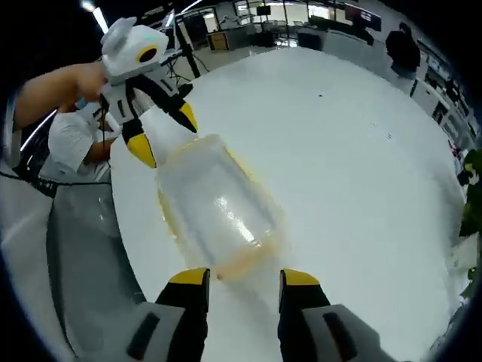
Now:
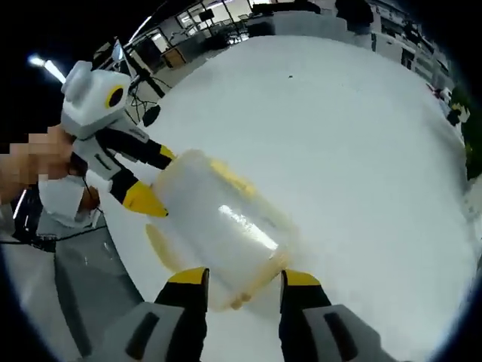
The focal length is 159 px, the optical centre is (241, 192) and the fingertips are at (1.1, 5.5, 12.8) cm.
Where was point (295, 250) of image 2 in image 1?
[282, 242]
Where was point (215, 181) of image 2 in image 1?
[227, 164]
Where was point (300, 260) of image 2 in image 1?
[283, 253]
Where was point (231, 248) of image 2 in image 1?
[225, 224]
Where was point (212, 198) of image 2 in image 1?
[220, 180]
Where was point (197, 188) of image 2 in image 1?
[209, 166]
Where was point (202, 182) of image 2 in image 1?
[216, 164]
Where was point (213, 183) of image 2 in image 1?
[225, 167]
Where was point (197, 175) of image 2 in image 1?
[213, 157]
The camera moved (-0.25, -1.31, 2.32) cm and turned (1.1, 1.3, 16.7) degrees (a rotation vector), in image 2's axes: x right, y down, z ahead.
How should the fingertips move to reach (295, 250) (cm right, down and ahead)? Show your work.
Match in image 1: (282, 242)
Lens distortion: too large to triangulate
Depth by eye ≈ 17.9 cm
Right of the camera ≈ 6.7 cm
Down from the camera ≈ 7.1 cm
From the fingertips = (right, down, depth) - fingertips = (6.7, 7.1, 17.9) - (1.1, 5.5, 12.8) = (5.6, 1.6, 5.1) cm
Would the fingertips close on that exact spot? no
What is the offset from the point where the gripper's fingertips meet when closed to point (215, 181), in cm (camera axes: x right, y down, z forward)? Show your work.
Match in image 1: (227, 164)
Lens distortion: small
With the camera's turn undone = (227, 164) rotated by (-1.1, -1.3, -16.7) degrees = (216, 173)
Shift in y = 173 - 181 = -8 px, too small to triangulate
Depth by eye ≈ 21.3 cm
Right of the camera = (x - centre x) · depth / focal length = (215 - 241) · 21.3 / 159 = -3.5 cm
Down from the camera = (y - centre y) · depth / focal length = (181 - 192) · 21.3 / 159 = -1.5 cm
From the fingertips = (right, down, depth) - fingertips = (-3.5, -1.5, 21.3) - (1.1, 5.5, 12.8) = (-4.6, -7.0, 8.5) cm
Would the fingertips close on that exact spot? no
